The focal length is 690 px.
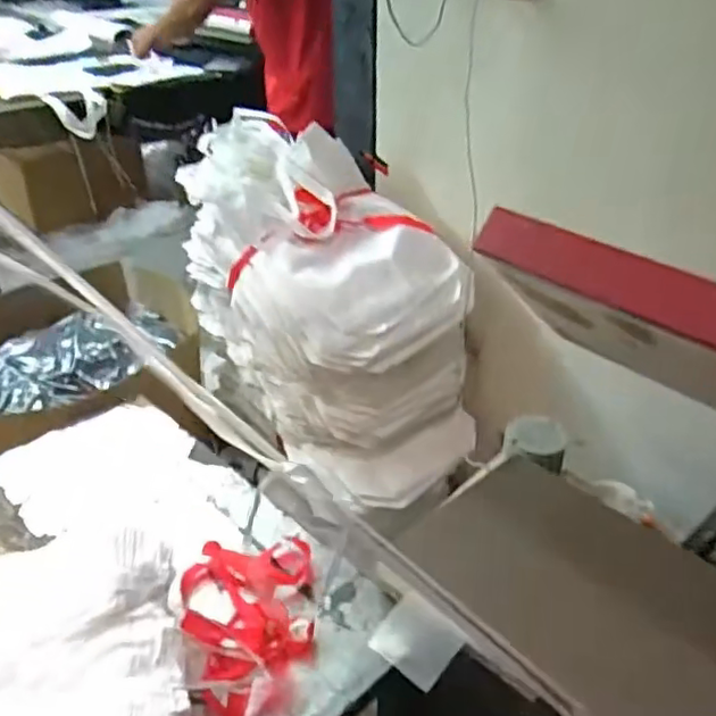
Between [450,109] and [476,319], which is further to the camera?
[476,319]

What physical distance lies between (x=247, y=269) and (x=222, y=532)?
484 millimetres

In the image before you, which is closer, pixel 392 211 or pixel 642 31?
pixel 642 31

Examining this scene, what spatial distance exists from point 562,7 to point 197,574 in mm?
1019

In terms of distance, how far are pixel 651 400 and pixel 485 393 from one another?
0.352m

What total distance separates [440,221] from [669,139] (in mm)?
429

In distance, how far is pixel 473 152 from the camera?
1.167 m

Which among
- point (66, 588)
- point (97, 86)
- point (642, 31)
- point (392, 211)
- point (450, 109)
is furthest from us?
point (97, 86)

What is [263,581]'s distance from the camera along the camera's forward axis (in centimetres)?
98.4

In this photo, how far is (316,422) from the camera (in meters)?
1.328

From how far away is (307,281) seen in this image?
1239 mm

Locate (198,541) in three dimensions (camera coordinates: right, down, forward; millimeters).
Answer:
(-238, 273, 1023)

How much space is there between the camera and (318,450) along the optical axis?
1.361 meters

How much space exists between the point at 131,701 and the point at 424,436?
76.4 cm

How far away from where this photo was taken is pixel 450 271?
4.186ft

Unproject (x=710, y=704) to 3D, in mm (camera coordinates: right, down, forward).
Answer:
(407, 399, 794)

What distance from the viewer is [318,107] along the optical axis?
2.063 meters

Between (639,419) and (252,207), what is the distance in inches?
31.54

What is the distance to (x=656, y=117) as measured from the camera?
104.6 centimetres

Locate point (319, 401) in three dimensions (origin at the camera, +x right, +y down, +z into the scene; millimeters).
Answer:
(-72, 83, 1303)

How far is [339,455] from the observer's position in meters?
1.325

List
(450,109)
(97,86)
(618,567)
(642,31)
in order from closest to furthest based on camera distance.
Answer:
(618,567) < (642,31) < (450,109) < (97,86)

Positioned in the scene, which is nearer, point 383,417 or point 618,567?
point 618,567
